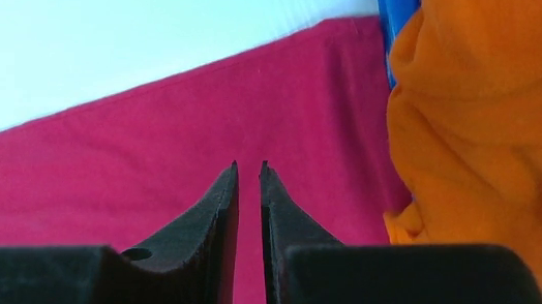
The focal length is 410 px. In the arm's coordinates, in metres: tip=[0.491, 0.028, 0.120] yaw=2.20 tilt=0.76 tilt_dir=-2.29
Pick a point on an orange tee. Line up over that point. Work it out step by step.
Orange tee: pixel (491, 115)
Where the gripper would land: (290, 134)
Offset right in the picture ≈ 0.075 m
Offset up in the picture ≈ 0.026 m
Picture right, in the arm's axes = (cos(yaw), sin(yaw)) = (cos(2.20), sin(2.20)) = (-0.589, 0.808)
Picture up, in the arm's axes = (-sin(yaw), cos(yaw)) = (-0.808, -0.589)
Move = offset right · picture right + offset up · picture up = 0.075 · (-0.589, 0.808) + 0.026 · (-0.808, -0.589) = (-0.065, 0.045) m
New position = tip + move = (0.491, 0.028) + (-0.065, 0.045) = (0.426, 0.073) m
Distance to move = √((-0.065)² + 0.045²) = 0.079 m
Lined up before the move (within 0.02 m)? 0.079 ≥ 0.02, so no
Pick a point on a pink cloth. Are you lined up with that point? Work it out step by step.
Pink cloth: pixel (100, 172)
Where the gripper would land: (290, 134)
Offset right in the picture ≈ -0.129 m
Offset up in the picture ≈ -0.028 m
Picture right, in the arm's axes = (cos(yaw), sin(yaw)) = (cos(2.20), sin(2.20)) = (-0.589, 0.808)
Picture up, in the arm's axes = (-sin(yaw), cos(yaw)) = (-0.808, -0.589)
Move = offset right · picture right + offset up · picture up = -0.129 · (-0.589, 0.808) + (-0.028) · (-0.808, -0.589) = (0.099, -0.088) m
New position = tip + move = (0.491, 0.028) + (0.099, -0.088) = (0.590, -0.060) m
Distance to move = √(0.099² + (-0.088)²) = 0.132 m
Lined up (within 0.02 m)? 0.132 ≥ 0.02, so no
